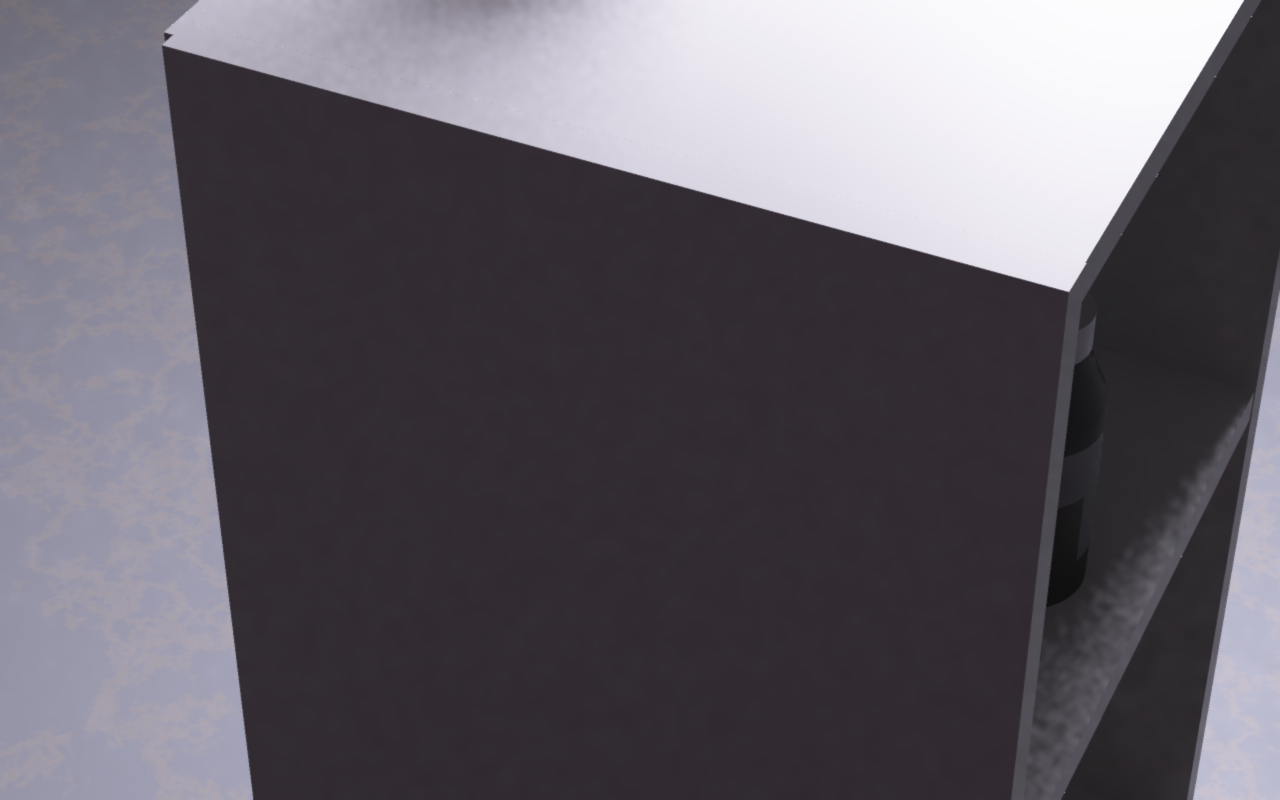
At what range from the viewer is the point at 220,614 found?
62.45 inches

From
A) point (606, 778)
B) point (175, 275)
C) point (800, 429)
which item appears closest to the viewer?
point (800, 429)

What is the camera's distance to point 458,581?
2.827ft

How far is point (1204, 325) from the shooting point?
3.324ft

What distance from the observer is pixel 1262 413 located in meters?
1.717

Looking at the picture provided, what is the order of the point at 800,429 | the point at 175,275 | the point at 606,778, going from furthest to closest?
the point at 175,275 → the point at 606,778 → the point at 800,429

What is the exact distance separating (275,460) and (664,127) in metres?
0.180

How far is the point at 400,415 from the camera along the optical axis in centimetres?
83.1

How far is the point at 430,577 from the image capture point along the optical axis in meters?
0.866

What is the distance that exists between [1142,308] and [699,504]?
278 mm

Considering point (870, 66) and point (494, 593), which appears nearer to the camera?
point (870, 66)

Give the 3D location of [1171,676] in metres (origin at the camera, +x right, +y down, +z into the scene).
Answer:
(0.201, 0.104, 1.115)

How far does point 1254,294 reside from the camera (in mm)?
997

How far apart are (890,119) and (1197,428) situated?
28.7 cm

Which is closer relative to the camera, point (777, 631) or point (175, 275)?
point (777, 631)

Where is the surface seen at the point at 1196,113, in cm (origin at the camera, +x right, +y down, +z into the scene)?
(18.2, -9.4, 96.5)

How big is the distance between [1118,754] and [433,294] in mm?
460

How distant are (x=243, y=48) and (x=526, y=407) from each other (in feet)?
0.404

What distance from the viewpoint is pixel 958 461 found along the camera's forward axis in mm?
749

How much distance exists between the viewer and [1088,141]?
29.62 inches

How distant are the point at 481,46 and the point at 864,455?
150 mm

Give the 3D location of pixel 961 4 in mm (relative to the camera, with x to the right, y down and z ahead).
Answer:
(88, -108, 804)
